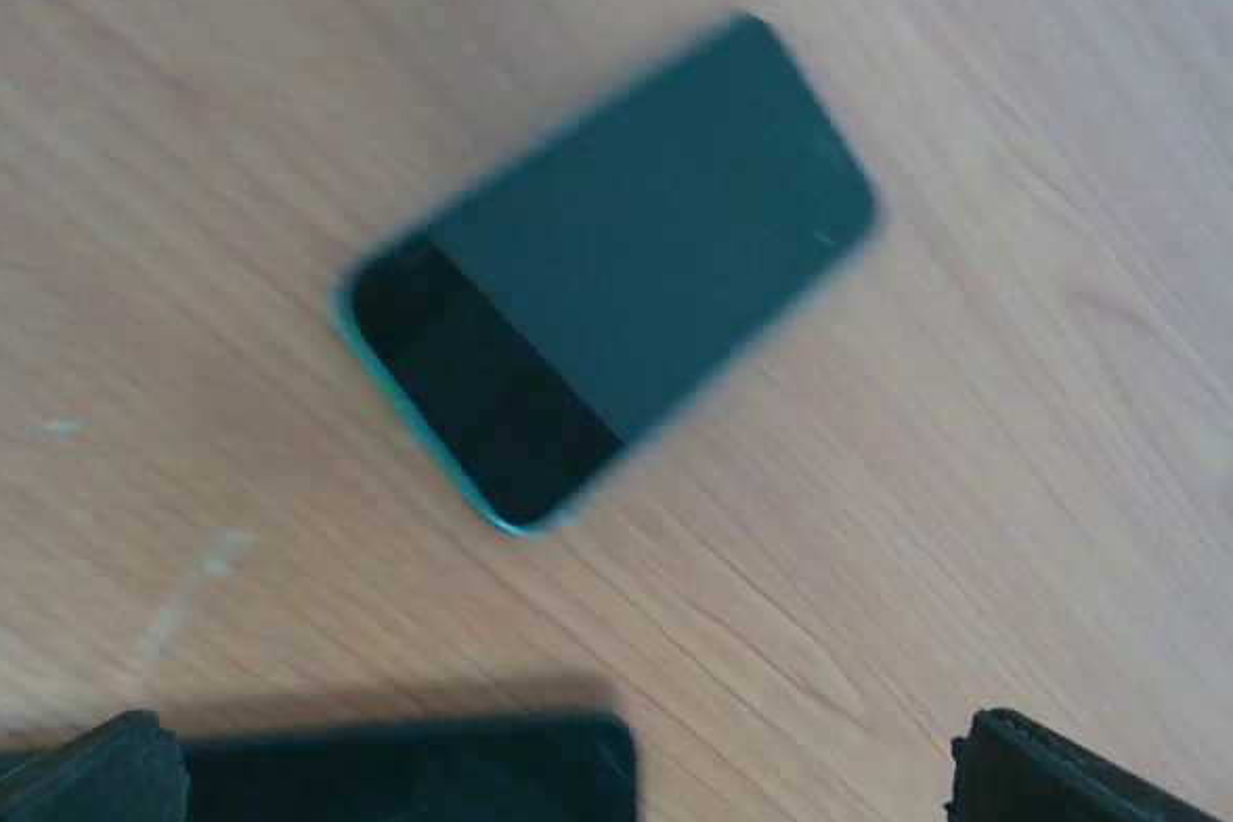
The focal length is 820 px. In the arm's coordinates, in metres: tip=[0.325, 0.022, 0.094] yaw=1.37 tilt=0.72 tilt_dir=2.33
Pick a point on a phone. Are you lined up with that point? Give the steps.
Phone: at (535, 323)
Where the gripper would land if lowered straight down: (385, 681)
Error right in the picture ≈ 0.030 m
Error up in the picture ≈ 0.078 m
Picture right, in the arm's axes = (cos(yaw), sin(yaw)) = (cos(1.37), sin(1.37)) = (0.199, 0.980)
Picture up, in the arm's axes = (-sin(yaw), cos(yaw)) = (-0.980, 0.199)
Move = error right * picture right + error up * picture up = 0.030 * (0.199, 0.980) + 0.078 * (-0.980, 0.199) = (-0.070, 0.045) m
Goal = tip + move = (0.325, 0.022) + (-0.070, 0.045) = (0.255, 0.067) m
Distance to move = sqrt((-0.070)^2 + 0.045^2) = 0.083 m
Lined up (within 0.02 m)? 0.083 >= 0.02, so no
